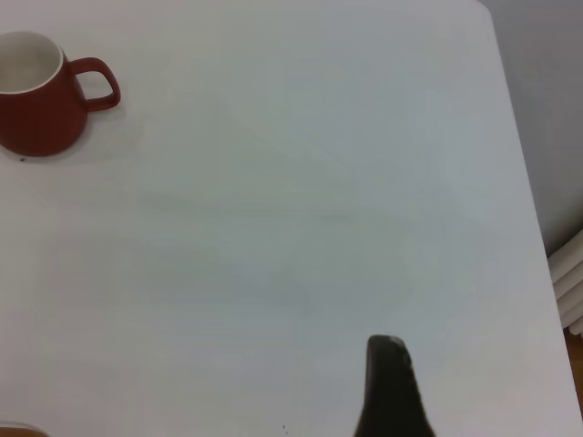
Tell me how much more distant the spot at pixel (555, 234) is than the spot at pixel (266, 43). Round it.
Roughly 0.55 m

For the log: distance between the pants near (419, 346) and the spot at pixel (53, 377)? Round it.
Not in frame

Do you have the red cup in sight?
Yes

